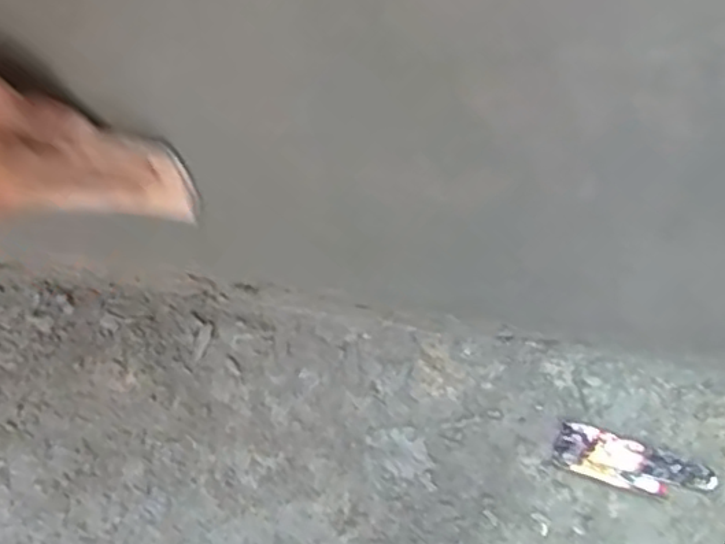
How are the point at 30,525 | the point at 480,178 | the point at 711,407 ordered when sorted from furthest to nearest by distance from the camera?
the point at 711,407
the point at 30,525
the point at 480,178

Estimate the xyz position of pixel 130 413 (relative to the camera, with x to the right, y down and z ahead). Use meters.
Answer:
(-0.166, 0.101, 0.572)

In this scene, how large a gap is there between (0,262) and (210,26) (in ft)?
1.131

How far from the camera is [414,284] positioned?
0.542m

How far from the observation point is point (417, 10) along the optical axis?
1.048ft

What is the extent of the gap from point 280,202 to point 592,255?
0.619 feet

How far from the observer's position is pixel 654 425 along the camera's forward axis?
0.584 meters

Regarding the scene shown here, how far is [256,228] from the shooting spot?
1.679 feet

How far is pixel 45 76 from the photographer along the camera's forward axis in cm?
39.0

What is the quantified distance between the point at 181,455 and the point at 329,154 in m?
0.264

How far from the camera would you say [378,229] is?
1.561ft

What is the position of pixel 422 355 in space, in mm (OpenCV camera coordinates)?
(46, 63, 602)

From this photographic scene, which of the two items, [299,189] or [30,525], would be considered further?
[30,525]

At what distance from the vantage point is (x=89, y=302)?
1.975 feet

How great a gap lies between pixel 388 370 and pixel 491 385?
0.078 metres

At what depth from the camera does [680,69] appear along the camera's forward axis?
0.327 m

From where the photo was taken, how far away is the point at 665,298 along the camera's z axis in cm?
50.8

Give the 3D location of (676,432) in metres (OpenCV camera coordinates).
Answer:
(0.231, 0.118, 0.585)

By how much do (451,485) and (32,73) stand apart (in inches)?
14.82

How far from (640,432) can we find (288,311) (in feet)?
0.901

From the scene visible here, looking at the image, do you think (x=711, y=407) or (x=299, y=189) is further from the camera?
(x=711, y=407)

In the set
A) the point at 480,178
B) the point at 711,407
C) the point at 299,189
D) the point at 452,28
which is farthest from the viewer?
the point at 711,407
